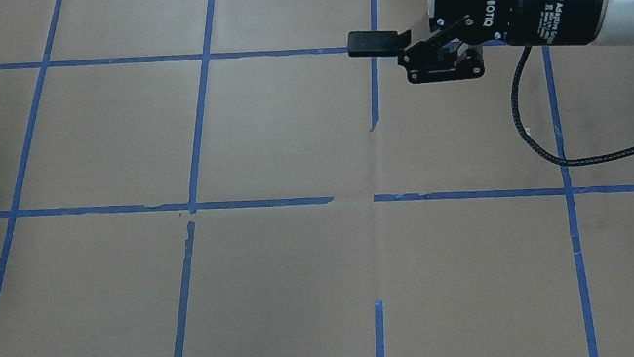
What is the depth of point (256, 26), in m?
1.01
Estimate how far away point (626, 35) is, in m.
0.46
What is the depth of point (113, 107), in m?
0.96
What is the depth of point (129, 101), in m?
0.97
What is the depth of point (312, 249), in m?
0.86
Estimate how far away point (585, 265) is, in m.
0.83
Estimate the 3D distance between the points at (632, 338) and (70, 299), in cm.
68.1
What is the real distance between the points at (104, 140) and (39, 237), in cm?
15.7
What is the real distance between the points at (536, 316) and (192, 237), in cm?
43.9
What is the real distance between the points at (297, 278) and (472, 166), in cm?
27.3
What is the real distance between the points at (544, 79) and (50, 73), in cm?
70.9
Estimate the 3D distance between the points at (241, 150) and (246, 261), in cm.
16.2
